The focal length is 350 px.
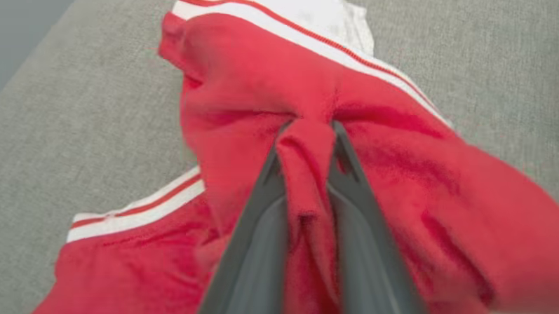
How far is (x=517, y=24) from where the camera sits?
218 millimetres

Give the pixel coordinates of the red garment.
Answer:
(411,184)

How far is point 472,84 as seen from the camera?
8.03 inches

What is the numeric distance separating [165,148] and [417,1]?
0.198 metres

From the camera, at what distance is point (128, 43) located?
0.796 feet

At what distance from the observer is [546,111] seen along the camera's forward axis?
198 mm

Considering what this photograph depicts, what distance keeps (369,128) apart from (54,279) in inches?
6.97

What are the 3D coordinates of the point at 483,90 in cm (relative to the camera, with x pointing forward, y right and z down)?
(20.2, 12.7, -4.1)

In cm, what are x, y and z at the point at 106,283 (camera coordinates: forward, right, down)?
(16.9, -8.0, 5.8)

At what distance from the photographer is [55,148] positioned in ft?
0.705

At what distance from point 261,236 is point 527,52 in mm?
237

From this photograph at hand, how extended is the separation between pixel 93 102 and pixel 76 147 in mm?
32

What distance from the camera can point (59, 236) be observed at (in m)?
0.192

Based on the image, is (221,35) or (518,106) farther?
(518,106)

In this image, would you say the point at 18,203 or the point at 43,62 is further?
the point at 43,62

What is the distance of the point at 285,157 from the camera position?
0.287 ft

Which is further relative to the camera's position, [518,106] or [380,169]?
[518,106]

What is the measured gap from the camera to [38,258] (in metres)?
0.190
